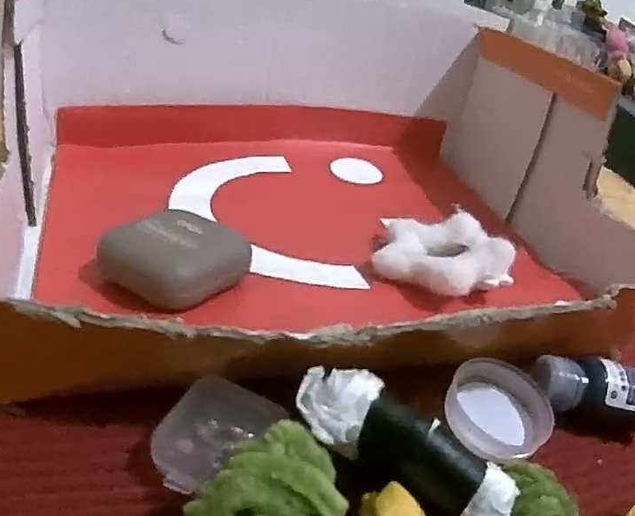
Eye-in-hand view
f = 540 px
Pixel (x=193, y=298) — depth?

Approx. 0.184m

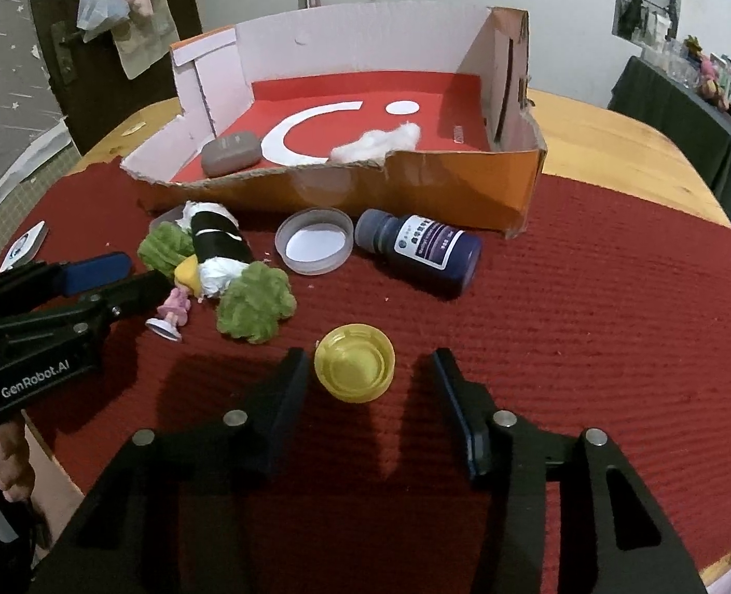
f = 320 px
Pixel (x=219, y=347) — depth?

Approx. 0.140m

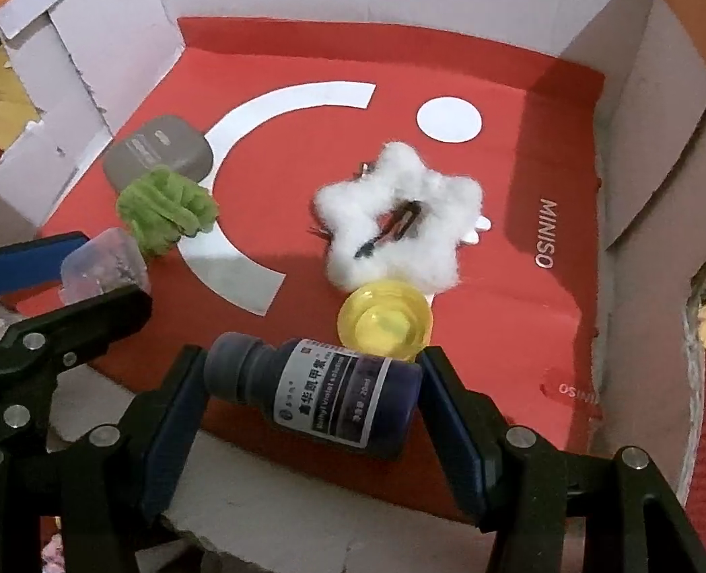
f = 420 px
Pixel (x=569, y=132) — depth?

Approx. 0.181m

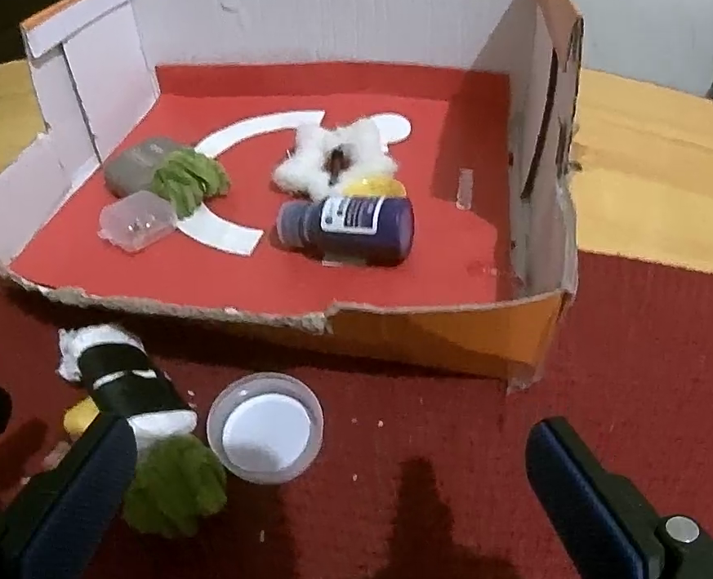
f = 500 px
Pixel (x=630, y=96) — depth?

Approx. 0.353m

